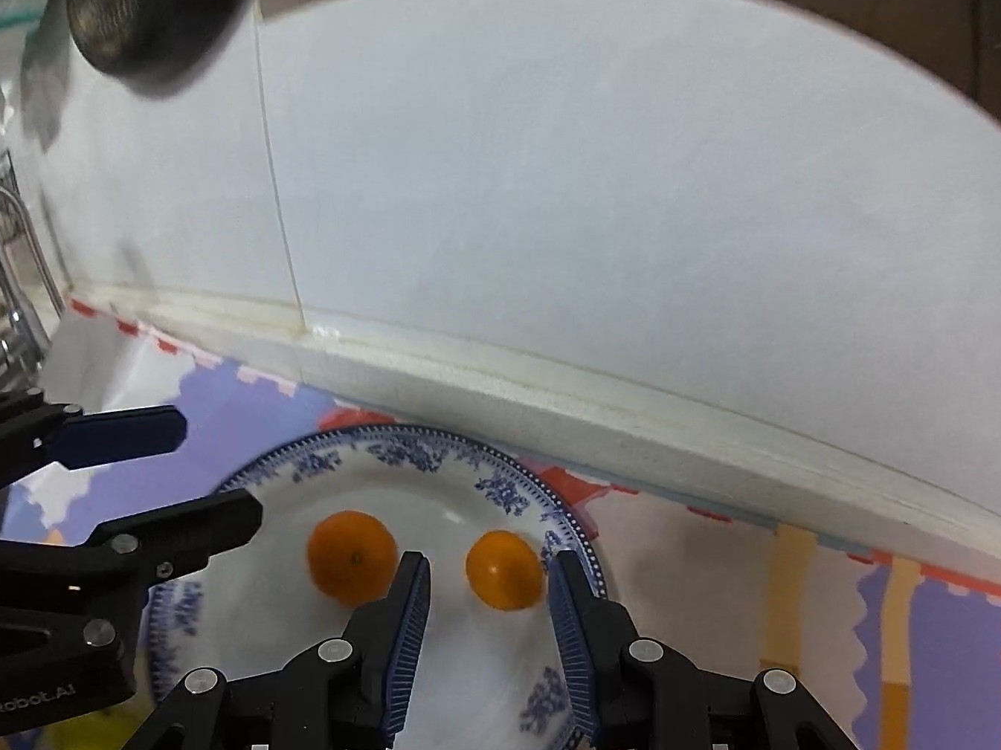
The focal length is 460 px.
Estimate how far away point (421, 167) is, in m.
0.181
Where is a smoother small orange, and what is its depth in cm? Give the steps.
Pixel: (506, 571)
Edge pixels: (504, 531), (504, 611)
Span in the image = 611 - 531 = 80 px
Real span ≈ 3.5 cm
Depth = focal length * real span / span in the image = 460 * 3.5 / 80 = 20.1 cm
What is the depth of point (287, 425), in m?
0.275
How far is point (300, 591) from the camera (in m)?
0.200
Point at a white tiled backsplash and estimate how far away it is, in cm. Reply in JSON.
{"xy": [632, 227], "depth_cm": 16.7}
